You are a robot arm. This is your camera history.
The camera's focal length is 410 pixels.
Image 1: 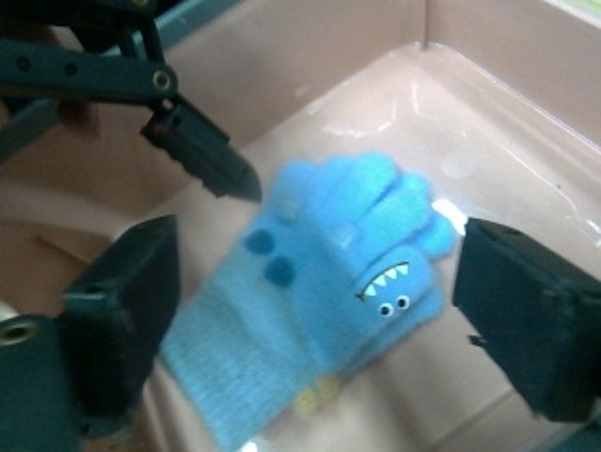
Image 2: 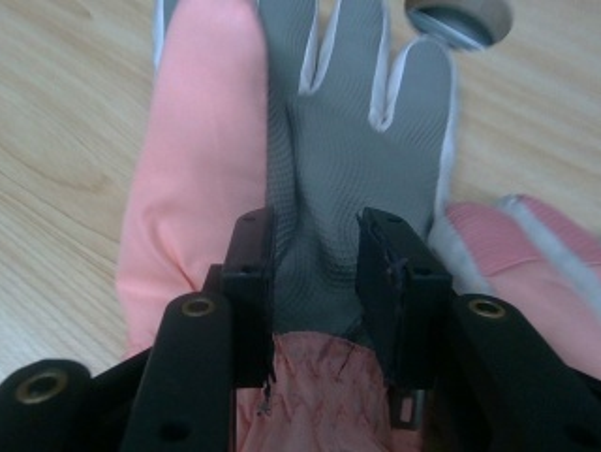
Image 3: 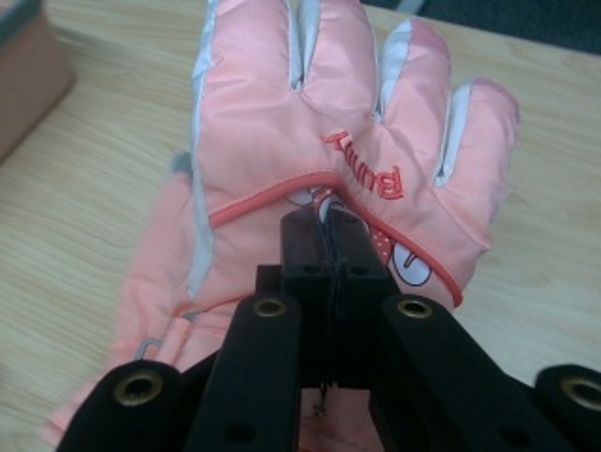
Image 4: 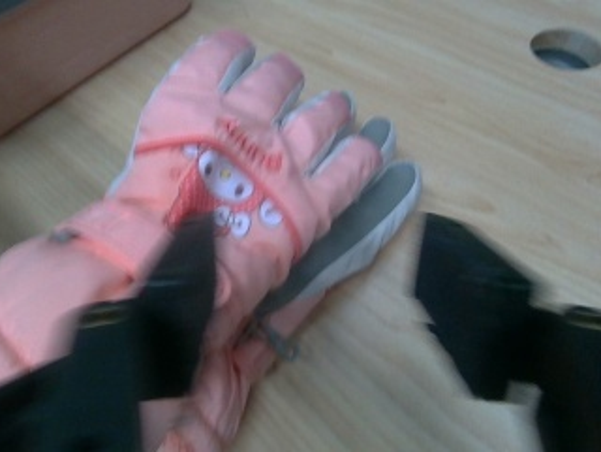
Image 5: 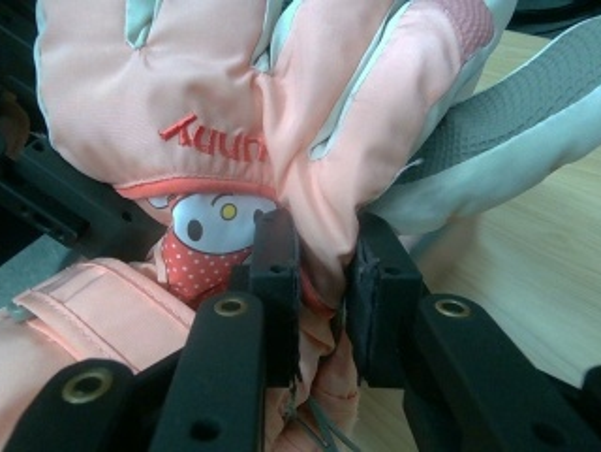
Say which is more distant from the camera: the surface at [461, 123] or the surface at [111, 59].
The surface at [461, 123]
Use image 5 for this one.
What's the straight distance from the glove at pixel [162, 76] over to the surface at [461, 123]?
About 0.070 m
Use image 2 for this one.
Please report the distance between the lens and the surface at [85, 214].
About 0.148 m
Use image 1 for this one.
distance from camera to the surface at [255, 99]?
About 0.218 m
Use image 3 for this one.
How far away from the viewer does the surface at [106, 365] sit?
About 0.248 m
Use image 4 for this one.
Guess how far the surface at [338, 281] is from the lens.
About 0.222 m
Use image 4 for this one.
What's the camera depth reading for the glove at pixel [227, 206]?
About 0.166 m
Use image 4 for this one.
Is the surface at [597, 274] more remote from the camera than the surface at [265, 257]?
Yes
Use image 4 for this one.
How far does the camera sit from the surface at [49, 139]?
About 0.288 m
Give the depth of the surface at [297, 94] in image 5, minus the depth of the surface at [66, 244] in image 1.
-0.122 m
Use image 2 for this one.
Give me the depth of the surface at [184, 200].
About 0.087 m
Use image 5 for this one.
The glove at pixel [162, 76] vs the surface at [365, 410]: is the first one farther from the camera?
No
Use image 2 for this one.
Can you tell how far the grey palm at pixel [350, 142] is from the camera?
About 0.116 m
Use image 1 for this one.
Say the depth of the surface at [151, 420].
About 0.178 m
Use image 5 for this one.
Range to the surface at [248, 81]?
About 0.082 m
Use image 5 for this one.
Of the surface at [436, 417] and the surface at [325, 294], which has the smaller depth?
The surface at [436, 417]
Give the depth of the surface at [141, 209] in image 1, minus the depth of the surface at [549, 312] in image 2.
0.145 m
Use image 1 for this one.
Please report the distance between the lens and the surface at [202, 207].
About 0.224 m
